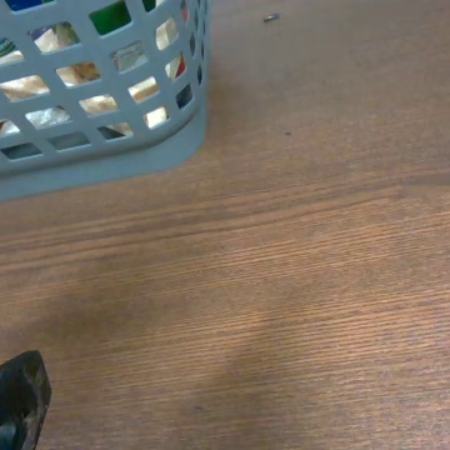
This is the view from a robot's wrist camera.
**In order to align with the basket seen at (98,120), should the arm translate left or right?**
left

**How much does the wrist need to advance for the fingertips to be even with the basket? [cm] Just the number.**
20.0

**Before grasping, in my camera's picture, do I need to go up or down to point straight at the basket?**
up

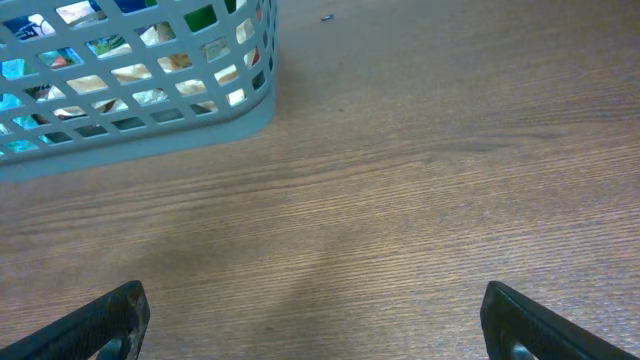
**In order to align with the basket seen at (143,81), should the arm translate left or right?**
left

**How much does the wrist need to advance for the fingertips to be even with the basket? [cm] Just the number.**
19.1

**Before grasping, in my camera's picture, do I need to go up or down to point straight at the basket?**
up

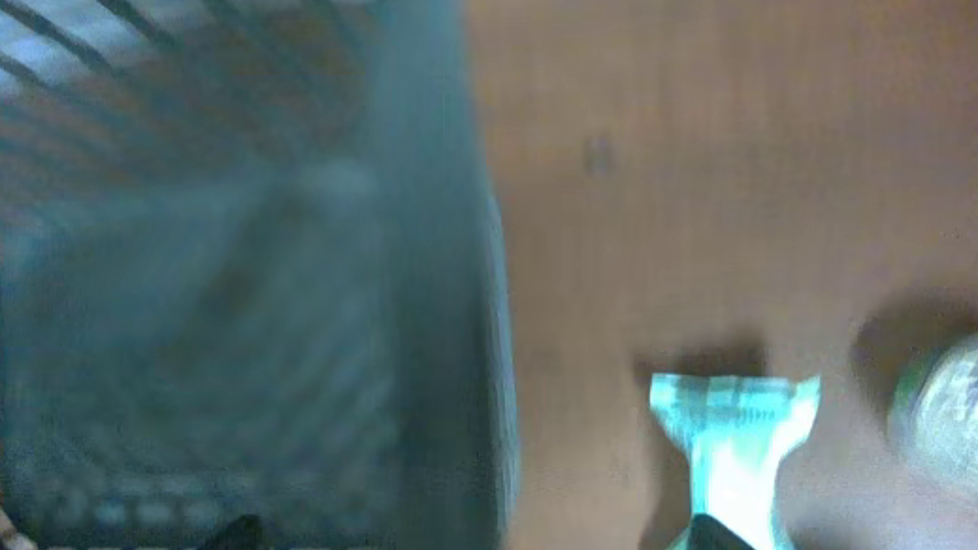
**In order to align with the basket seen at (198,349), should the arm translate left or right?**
left

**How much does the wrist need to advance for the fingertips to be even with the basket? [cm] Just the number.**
26.2

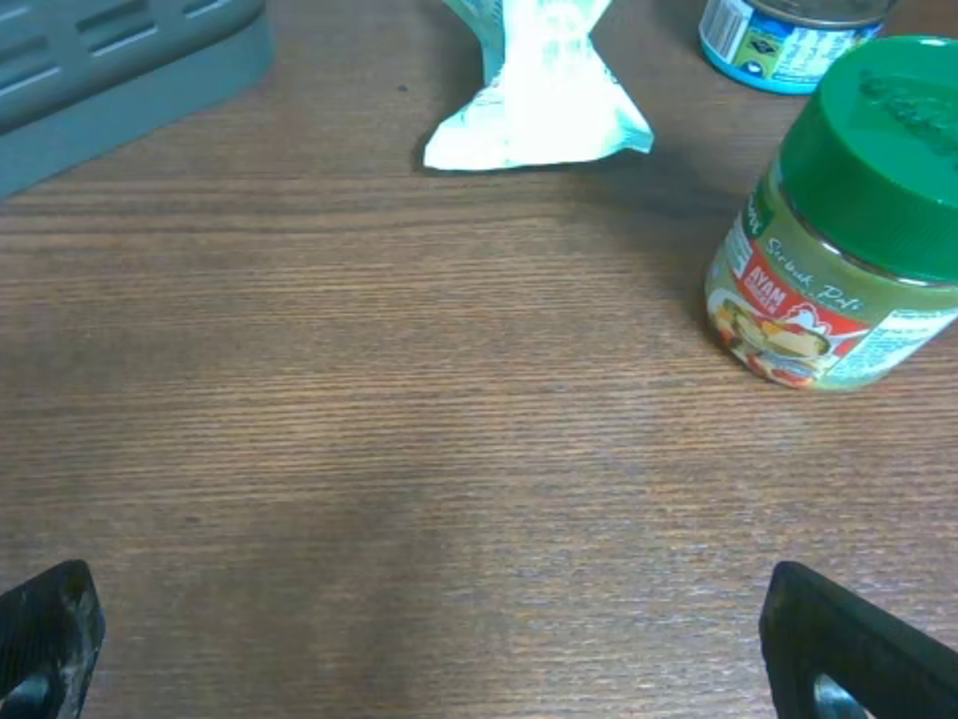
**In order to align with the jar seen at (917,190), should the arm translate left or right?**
right

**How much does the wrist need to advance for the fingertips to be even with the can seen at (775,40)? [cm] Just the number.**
23.3

